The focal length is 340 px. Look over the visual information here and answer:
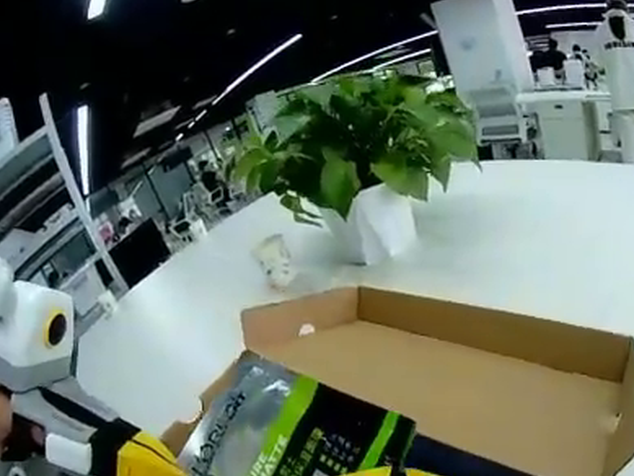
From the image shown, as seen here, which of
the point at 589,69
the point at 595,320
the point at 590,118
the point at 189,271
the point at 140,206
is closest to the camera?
the point at 595,320

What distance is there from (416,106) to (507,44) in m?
5.08

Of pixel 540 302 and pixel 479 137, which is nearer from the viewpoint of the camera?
pixel 540 302

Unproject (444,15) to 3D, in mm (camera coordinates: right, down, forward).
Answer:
(1657, -3593, 4308)

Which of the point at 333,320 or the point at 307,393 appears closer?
the point at 307,393

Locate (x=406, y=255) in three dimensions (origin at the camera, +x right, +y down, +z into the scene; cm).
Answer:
(14.4, 2.7, 54.1)

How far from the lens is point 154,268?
236.1cm

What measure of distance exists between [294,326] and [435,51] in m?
5.97

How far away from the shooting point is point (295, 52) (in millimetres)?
5404

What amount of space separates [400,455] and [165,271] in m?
1.32

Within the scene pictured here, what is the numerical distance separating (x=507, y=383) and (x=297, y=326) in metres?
0.21

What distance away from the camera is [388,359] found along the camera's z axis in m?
0.27

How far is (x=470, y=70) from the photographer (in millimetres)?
4470

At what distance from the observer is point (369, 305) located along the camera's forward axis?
15.09 inches

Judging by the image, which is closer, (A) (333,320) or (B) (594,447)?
(B) (594,447)

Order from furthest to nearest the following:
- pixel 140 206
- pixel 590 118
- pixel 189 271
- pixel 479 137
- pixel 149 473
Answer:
pixel 140 206, pixel 479 137, pixel 590 118, pixel 189 271, pixel 149 473

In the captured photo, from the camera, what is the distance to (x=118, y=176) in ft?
19.41

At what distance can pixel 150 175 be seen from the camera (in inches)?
243.17

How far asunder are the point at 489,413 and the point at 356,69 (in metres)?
6.73

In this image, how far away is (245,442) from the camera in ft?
0.53

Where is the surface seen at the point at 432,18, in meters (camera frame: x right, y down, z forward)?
(1.600, -3.768, 4.679)

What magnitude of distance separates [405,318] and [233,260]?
26.28 inches

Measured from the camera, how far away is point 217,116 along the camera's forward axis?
6.56 meters
